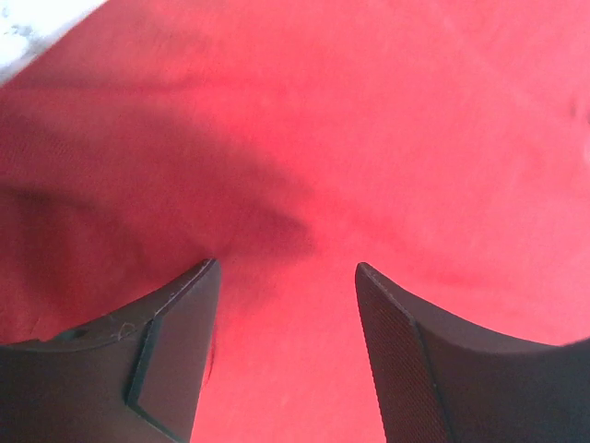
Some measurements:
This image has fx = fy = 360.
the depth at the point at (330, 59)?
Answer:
Approximately 5.6 in.
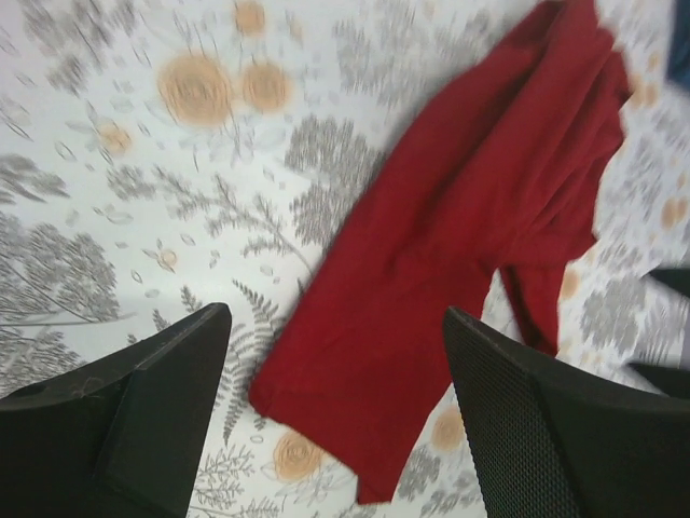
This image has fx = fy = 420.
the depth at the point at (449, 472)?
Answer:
Approximately 14.6 in.
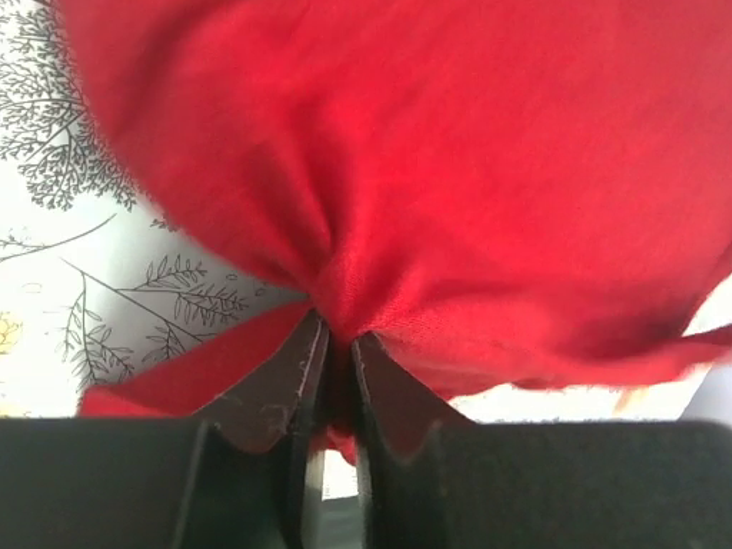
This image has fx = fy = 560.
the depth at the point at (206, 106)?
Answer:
Approximately 7.0 in.
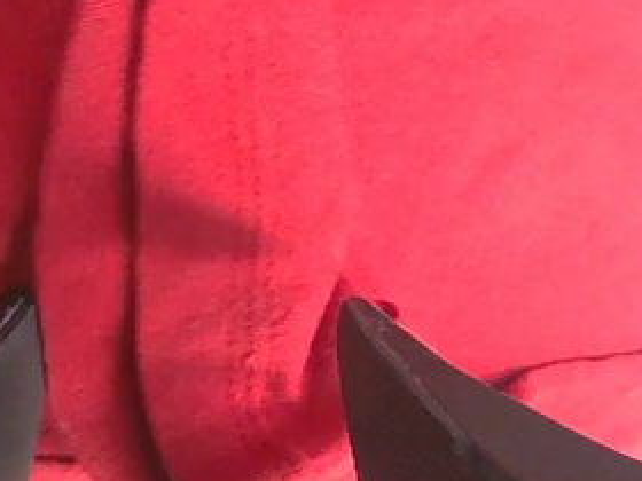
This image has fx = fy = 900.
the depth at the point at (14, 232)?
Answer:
Approximately 5.1 in.
